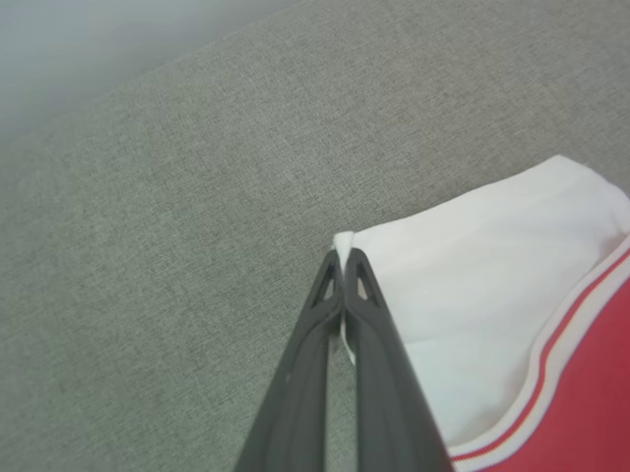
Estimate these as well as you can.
What's the z-distance of the spot at pixel (482, 104) from the camera (inches)? Leave out the unit.
Answer: 6.7
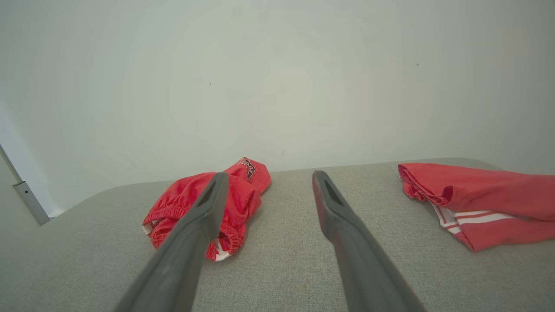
What's the z-distance of the spot at pixel (235, 133) from the camera (inches)? Leave out the unit.
Answer: 26.7
